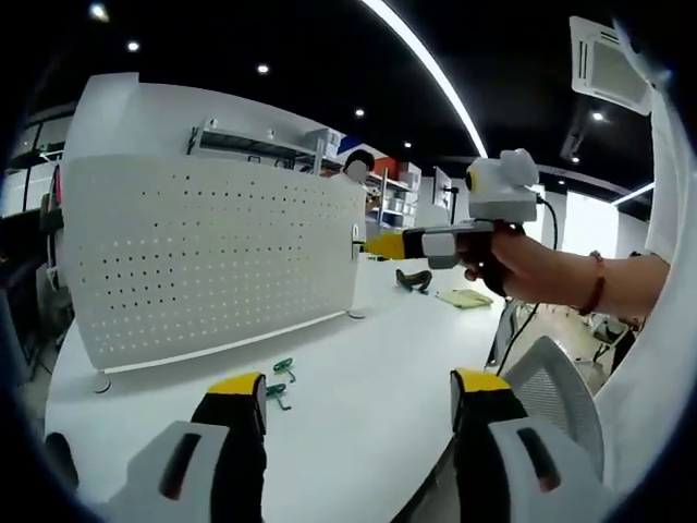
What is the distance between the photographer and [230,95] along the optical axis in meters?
1.982

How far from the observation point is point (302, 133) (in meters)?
3.027

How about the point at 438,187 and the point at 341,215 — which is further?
the point at 438,187

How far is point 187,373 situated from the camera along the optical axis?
0.985 feet

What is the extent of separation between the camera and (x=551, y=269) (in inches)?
6.13

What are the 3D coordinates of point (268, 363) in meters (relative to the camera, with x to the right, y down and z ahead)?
(-0.165, 0.185, 0.395)

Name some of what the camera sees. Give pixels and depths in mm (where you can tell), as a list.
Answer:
- white table (359, 360): 453 mm
- yellow-green cloth (466, 296): 934 mm
- white perforated mounting plate (207, 262): 352 mm
- mesh office chair (557, 381)

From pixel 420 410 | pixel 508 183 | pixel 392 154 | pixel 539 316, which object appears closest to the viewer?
pixel 508 183

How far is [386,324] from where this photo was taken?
64.2cm

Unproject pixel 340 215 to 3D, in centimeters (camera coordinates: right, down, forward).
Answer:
(-3.6, -13.3, 58.4)

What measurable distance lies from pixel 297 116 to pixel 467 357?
3635 millimetres

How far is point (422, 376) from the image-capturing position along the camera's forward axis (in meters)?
0.406

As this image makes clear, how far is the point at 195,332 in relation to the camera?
0.351 m

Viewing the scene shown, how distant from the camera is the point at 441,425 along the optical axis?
0.907 ft

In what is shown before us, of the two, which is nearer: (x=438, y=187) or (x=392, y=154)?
(x=438, y=187)

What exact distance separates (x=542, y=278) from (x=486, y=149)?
458.5 cm

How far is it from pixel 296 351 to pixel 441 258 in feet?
1.210

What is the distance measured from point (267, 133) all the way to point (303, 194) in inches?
87.99
